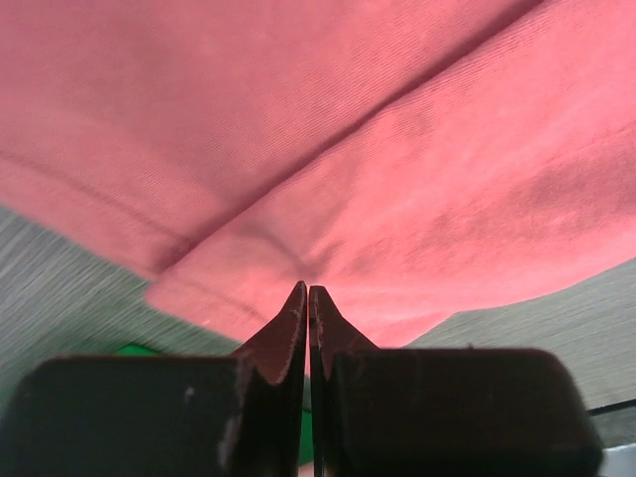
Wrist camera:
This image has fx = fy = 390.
Query: Which of the two, the surface at (465, 42) or the surface at (191, 228), is further from the camera?
a: the surface at (465, 42)
b: the surface at (191, 228)
Result: b
Query: How far away does the surface at (211, 186) sit from the point where this was shot?
a: 26.6 cm
b: 13.0 cm
Result: b
Query: Depth-wise, the surface at (477, 114) or the surface at (394, 206): which comes first?
a: the surface at (394, 206)
b: the surface at (477, 114)
Result: b
Query: Identify the one closer to the camera: the surface at (419, 61) or the surface at (379, 330).
a: the surface at (379, 330)
b: the surface at (419, 61)
Result: b
Query: how far away is the surface at (477, 114) from the surface at (419, 61)
a: 3.4 cm
b: 8.5 cm
c: 2.2 cm
d: 5.4 cm
Result: c
